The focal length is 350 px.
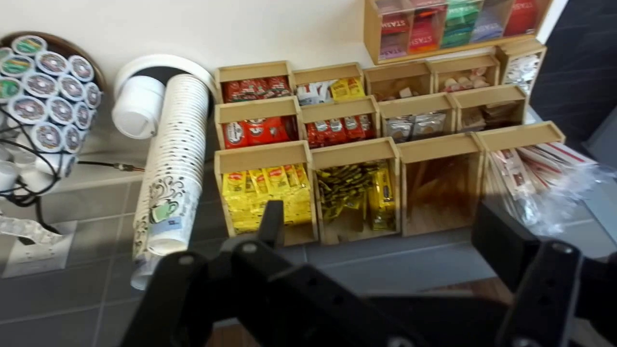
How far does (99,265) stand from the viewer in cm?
73.1

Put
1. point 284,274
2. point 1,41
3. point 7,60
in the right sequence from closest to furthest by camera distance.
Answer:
point 284,274, point 7,60, point 1,41

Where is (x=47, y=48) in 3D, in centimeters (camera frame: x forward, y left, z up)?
(66.7, 49.7, 23.7)

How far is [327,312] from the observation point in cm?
8.1

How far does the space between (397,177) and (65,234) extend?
0.718 metres

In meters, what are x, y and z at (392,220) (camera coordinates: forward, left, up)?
(0.700, -0.161, -0.090)

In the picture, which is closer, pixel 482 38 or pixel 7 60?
pixel 7 60

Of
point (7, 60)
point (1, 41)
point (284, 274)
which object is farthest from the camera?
point (1, 41)

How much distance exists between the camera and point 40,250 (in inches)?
29.53

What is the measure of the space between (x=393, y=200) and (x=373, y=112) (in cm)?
18.4

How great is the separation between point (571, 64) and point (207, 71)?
1.892 meters

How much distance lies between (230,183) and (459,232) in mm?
469

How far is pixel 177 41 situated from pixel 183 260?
0.729 meters

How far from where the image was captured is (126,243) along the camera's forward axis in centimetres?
76.7

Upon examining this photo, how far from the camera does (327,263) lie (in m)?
0.684

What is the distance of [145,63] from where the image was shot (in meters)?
0.734

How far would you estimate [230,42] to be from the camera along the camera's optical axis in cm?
74.3

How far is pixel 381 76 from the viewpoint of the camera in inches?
31.85

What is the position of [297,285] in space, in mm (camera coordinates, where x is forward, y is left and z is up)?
(90, 3, -28)

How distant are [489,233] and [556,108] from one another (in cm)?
234.5

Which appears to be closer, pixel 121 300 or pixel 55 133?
pixel 55 133

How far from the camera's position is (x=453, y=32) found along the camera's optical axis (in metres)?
0.712

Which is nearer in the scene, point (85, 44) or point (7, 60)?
point (7, 60)
